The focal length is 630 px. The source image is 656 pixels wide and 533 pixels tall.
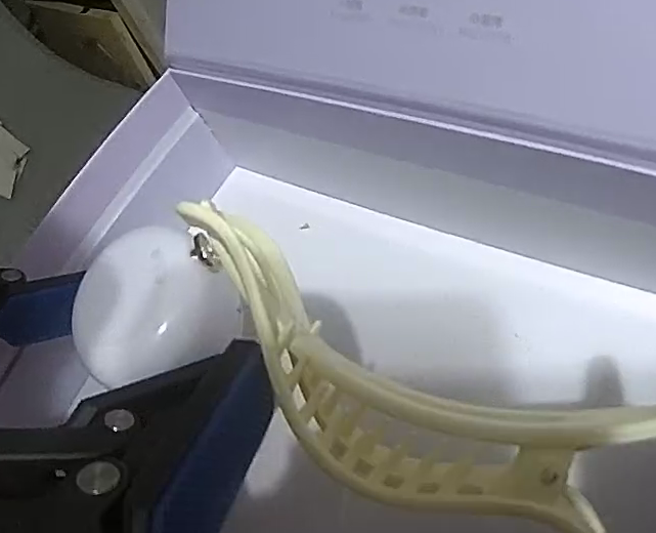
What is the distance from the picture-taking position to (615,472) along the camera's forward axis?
14.4cm

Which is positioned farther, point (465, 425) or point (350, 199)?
point (350, 199)

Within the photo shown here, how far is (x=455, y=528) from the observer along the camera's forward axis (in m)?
0.154

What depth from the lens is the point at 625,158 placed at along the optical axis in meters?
0.125

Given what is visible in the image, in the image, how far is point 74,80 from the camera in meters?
0.826

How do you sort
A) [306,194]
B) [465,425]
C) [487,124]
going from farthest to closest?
1. [306,194]
2. [487,124]
3. [465,425]

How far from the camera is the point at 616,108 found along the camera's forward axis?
4.81 inches

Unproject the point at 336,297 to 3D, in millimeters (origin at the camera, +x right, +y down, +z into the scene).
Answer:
(3, 10, 206)

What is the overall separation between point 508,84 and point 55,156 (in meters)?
0.794

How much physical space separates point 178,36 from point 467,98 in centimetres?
12.0

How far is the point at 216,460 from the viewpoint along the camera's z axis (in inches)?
3.76

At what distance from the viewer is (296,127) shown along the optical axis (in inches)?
7.82

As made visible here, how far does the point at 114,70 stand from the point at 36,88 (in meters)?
0.134

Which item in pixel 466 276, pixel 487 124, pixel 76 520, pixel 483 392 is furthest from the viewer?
pixel 466 276

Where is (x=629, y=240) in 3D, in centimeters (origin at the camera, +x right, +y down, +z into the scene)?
(7.6, -0.5, 14.6)

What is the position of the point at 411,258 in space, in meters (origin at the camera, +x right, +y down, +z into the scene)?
(0.027, -0.002, 0.202)

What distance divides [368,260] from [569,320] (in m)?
0.069

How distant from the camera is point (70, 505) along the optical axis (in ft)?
0.250

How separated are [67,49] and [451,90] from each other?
96.0cm

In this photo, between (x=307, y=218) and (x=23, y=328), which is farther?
(x=307, y=218)

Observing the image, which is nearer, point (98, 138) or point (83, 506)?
point (83, 506)

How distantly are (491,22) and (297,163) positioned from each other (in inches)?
4.02

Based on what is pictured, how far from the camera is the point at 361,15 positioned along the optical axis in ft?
0.517
